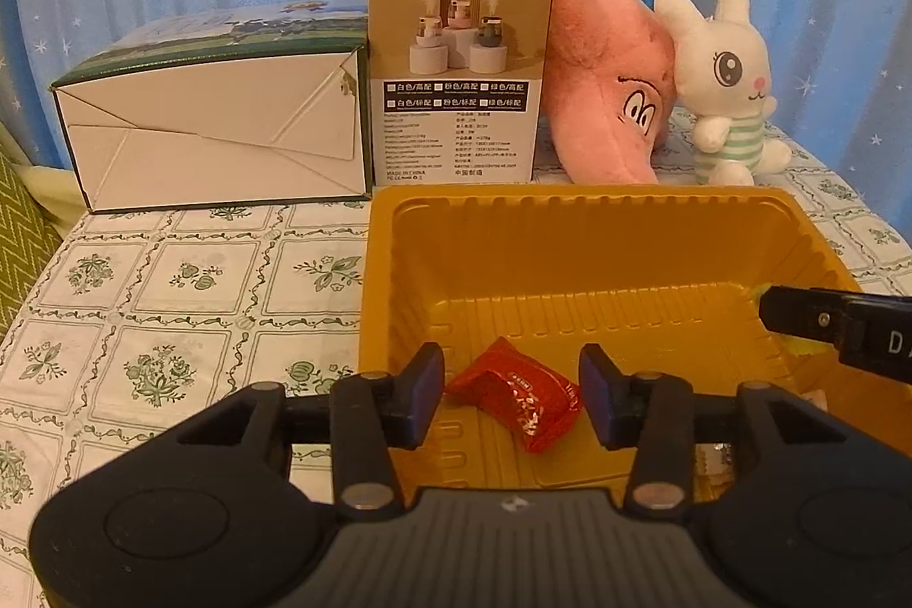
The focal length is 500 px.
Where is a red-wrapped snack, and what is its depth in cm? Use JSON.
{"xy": [517, 401], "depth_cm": 21.6}
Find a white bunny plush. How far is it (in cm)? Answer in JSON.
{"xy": [729, 86], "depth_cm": 37.3}
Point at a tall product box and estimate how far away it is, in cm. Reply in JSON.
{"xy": [456, 66], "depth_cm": 35.2}
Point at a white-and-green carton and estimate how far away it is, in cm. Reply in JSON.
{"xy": [215, 132], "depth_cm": 31.8}
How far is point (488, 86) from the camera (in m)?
0.365
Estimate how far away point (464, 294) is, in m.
0.297
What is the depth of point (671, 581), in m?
0.044
